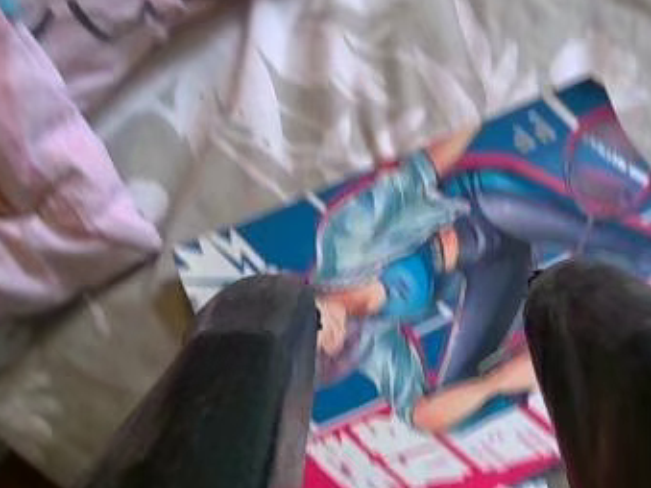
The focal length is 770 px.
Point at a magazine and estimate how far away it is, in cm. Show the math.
Pixel: (417, 252)
Opposite edges: (414, 154), (543, 469)
Apparent span = √((543 - 414)² + (469 - 154)²) = 340 px
Real span ≈ 14.8 cm
Depth = focal length × real span / apparent span = 770 × 14.8 / 340 = 33.5 cm
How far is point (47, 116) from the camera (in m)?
0.319
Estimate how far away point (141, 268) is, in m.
0.341
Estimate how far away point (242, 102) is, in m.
0.382
